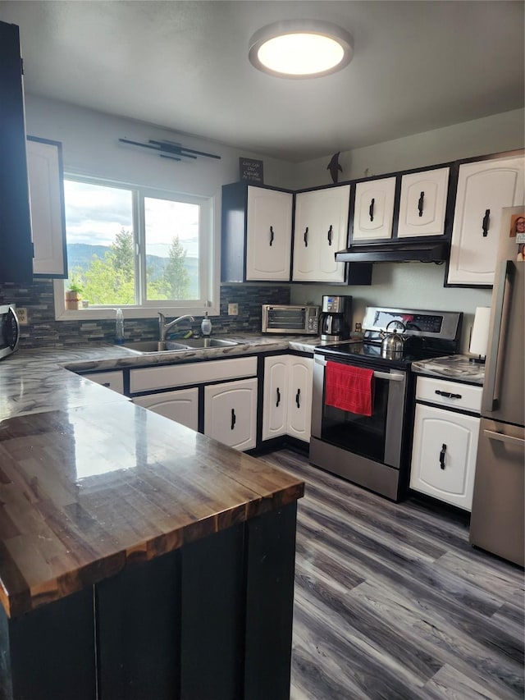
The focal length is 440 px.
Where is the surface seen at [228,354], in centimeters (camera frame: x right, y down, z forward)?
(-23, 3, 302)

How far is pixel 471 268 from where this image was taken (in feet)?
8.75

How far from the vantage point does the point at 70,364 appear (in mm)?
2289

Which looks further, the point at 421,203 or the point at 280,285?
the point at 280,285

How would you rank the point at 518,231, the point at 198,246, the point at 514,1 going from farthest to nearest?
the point at 198,246
the point at 518,231
the point at 514,1

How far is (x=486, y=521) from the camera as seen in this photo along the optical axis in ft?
7.22

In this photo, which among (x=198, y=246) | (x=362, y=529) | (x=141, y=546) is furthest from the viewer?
(x=198, y=246)

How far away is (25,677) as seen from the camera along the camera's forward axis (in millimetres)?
625

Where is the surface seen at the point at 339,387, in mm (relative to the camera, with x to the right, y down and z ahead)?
(510, 251, 2943)

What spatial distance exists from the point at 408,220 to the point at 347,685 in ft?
8.37

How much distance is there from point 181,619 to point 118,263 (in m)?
2.78

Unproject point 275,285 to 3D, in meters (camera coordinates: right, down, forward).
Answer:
(0.12, -0.60, 4.13)

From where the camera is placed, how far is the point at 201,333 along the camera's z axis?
3564 mm

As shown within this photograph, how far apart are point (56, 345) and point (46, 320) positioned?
0.56ft

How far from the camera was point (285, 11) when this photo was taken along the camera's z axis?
174 centimetres

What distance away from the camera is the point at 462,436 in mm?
2424

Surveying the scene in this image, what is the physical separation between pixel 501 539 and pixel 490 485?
26 cm

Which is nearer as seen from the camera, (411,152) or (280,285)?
(411,152)

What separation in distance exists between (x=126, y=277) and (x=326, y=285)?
159 centimetres

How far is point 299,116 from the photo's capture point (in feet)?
9.47

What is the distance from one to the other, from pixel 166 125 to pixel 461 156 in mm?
2035

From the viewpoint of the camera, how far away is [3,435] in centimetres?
119

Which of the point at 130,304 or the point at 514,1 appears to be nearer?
the point at 514,1
